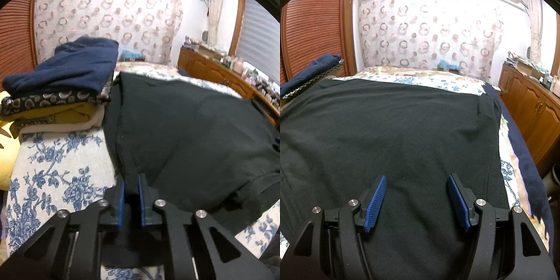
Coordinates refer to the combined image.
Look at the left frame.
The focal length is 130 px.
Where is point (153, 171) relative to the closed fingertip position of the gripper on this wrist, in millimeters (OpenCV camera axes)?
(21, -5, 5)

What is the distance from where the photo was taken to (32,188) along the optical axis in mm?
101

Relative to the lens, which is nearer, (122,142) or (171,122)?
(122,142)

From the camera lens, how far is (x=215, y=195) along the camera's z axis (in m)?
0.112

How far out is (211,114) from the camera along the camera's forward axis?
8.90 inches

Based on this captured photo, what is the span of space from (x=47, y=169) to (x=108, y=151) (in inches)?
2.99

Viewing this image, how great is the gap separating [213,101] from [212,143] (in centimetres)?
15.5

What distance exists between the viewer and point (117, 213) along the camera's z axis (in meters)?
0.068

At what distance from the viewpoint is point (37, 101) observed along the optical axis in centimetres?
12.3

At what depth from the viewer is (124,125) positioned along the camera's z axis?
168 mm

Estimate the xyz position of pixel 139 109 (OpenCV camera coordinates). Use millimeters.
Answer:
(-1, -44, 189)

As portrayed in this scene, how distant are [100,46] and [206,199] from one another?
335 millimetres

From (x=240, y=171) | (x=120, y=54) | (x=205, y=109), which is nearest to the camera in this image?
(x=240, y=171)

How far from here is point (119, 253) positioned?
0.078 metres

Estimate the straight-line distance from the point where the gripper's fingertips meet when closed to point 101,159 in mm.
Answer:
40

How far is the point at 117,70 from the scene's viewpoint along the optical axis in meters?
1.082

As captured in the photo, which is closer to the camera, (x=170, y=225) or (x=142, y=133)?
(x=170, y=225)

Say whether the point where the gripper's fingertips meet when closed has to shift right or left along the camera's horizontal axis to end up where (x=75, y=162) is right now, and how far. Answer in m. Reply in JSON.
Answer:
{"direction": "left", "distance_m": 0.065}

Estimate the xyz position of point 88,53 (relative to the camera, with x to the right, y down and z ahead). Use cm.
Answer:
(-9.6, -16.9, 20.0)

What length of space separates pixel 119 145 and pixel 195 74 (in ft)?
6.812

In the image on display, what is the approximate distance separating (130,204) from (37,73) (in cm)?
20.8

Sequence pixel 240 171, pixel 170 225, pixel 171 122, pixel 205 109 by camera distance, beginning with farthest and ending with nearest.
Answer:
1. pixel 205 109
2. pixel 171 122
3. pixel 240 171
4. pixel 170 225

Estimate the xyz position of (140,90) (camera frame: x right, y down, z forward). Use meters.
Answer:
(0.001, -0.089, 0.226)

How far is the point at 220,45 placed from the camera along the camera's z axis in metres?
1.399

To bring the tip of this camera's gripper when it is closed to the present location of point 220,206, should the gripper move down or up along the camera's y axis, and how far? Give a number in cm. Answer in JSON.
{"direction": "down", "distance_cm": 3.2}

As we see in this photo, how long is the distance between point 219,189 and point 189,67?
2.214 m

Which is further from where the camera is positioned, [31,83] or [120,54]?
[120,54]
